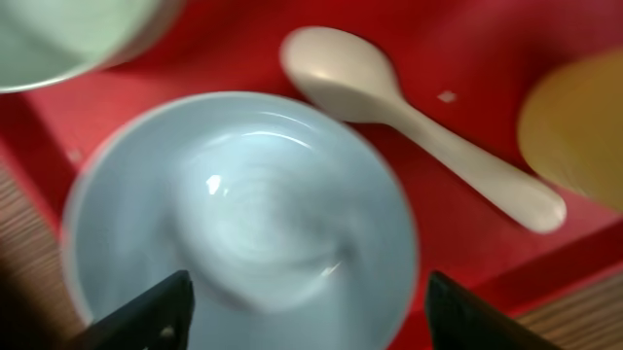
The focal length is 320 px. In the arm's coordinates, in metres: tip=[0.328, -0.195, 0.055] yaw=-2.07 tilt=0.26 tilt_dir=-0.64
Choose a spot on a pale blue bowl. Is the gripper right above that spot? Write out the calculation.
Pale blue bowl: at (235, 190)
Going straight down, the gripper lands at: (305, 226)
Offset right in the picture ≈ -0.033 m
Offset up in the picture ≈ 0.017 m
Picture right, in the arm's axes = (cos(yaw), sin(yaw)) = (cos(-2.07), sin(-2.07)) = (-0.479, -0.878)
Picture up, in the arm's axes = (-sin(yaw), cos(yaw)) = (0.878, -0.479)
Move = offset right × picture right + offset up × picture up = -0.033 × (-0.479, -0.878) + 0.017 × (0.878, -0.479) = (0.031, 0.021) m
Target = tip + move = (0.328, -0.195) + (0.031, 0.021) = (0.359, -0.174) m
Length of the move = √(0.031² + 0.021²) = 0.037 m
Lined up (within 0.02 m)? 0.037 ≥ 0.02, so no
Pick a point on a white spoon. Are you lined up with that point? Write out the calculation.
White spoon: at (338, 68)
Going straight down, the gripper lands at: (305, 226)
Offset right in the picture ≈ 0.012 m
Offset up in the picture ≈ 0.070 m
Picture right, in the arm's axes = (cos(yaw), sin(yaw)) = (cos(-2.07), sin(-2.07)) = (-0.479, -0.878)
Picture up, in the arm's axes = (-sin(yaw), cos(yaw)) = (0.878, -0.479)
Move = offset right × picture right + offset up × picture up = 0.012 × (-0.479, -0.878) + 0.070 × (0.878, -0.479) = (0.056, -0.044) m
Target = tip + move = (0.328, -0.195) + (0.056, -0.044) = (0.384, -0.239) m
Length of the move = √(0.056² + (-0.044)²) = 0.071 m
Lined up (within 0.02 m)? 0.071 ≥ 0.02, so no
